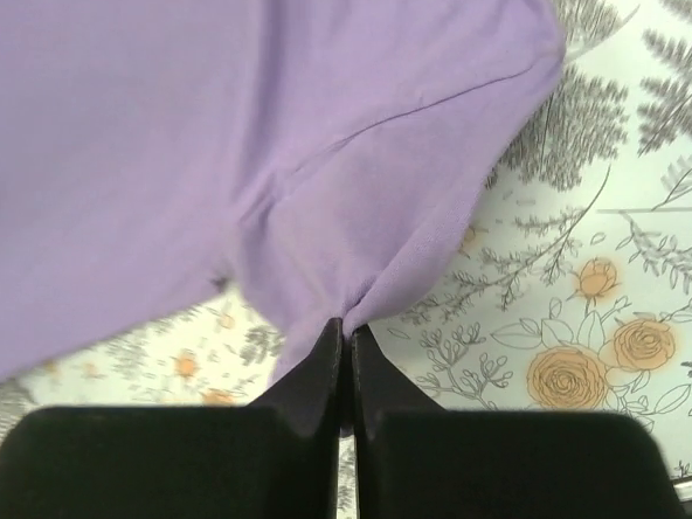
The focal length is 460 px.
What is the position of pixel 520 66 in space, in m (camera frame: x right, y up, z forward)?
(0.083, 0.092, 0.218)

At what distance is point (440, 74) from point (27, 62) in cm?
30.1

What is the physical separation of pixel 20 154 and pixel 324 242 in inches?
10.34

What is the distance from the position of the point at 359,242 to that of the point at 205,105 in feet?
0.449

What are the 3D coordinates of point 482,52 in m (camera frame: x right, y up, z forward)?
(0.067, 0.102, 0.225)

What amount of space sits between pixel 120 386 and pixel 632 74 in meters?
0.374

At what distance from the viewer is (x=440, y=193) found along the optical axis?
9.18 inches

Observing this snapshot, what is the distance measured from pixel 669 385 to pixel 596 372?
0.107ft

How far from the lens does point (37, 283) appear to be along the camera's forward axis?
13.83 inches

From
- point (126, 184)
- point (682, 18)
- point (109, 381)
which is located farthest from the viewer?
point (109, 381)

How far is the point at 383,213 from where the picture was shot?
24.2cm

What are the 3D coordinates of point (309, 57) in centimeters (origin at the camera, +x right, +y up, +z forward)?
(-2.1, 11.5, 26.3)

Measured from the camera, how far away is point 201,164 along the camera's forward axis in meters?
0.293

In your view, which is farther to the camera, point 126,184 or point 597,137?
point 126,184

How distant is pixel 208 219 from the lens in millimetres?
291

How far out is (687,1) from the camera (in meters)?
0.203

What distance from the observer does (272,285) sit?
0.901ft

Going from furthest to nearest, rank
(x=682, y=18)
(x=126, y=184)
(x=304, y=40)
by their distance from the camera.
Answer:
(x=126, y=184) > (x=304, y=40) > (x=682, y=18)

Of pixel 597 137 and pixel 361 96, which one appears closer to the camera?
pixel 597 137

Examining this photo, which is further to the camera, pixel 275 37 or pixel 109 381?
pixel 109 381

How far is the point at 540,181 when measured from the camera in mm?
231

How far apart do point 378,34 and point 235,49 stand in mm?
88

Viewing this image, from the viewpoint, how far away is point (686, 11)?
20.4 centimetres
